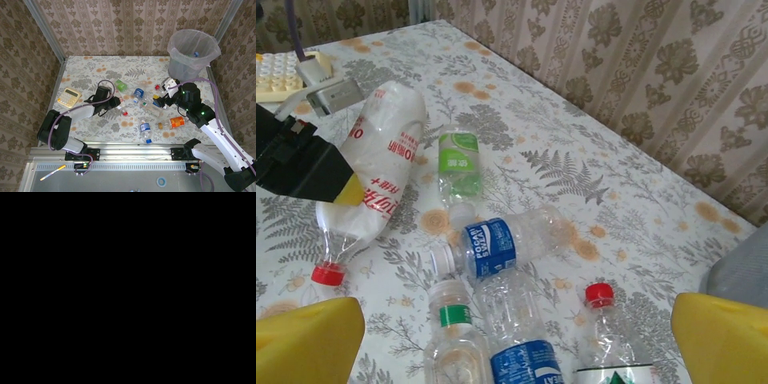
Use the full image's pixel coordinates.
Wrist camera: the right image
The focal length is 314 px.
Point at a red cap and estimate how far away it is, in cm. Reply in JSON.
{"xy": [328, 275], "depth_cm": 31.7}
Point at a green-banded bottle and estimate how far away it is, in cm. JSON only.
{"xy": [448, 320], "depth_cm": 29.7}
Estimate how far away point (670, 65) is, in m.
0.51
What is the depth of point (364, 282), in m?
0.35
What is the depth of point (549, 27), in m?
0.62
